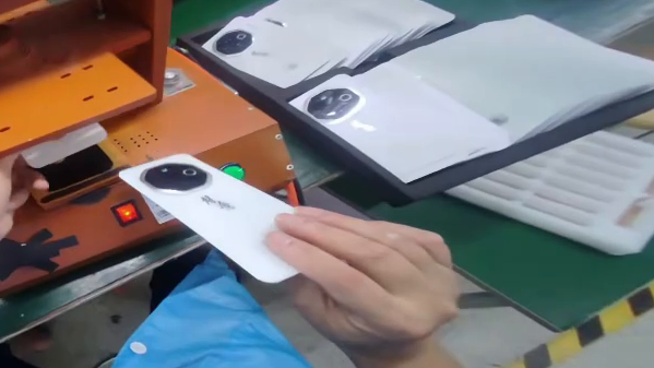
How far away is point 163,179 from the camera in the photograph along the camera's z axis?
292 mm

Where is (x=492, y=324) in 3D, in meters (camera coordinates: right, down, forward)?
(0.345, 0.457, 1.282)

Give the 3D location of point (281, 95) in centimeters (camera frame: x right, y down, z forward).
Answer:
(-4.1, -15.3, 54.0)

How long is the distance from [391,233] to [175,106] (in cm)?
25.3

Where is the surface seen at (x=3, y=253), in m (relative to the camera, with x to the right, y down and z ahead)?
(-0.253, 0.088, 0.245)

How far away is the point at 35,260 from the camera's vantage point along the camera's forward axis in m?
0.268

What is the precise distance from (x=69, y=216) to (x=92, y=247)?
0.169 feet

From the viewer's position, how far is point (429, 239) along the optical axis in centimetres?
29.1

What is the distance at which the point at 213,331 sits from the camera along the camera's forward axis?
494 millimetres

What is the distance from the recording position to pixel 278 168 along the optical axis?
43.2cm

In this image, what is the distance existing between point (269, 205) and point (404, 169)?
0.249 metres

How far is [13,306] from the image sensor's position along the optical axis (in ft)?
0.923

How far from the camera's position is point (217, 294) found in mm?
563

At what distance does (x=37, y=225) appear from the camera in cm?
26.2

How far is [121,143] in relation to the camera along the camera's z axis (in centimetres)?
33.7

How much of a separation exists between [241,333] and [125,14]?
0.532 metres

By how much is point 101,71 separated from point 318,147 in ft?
1.077
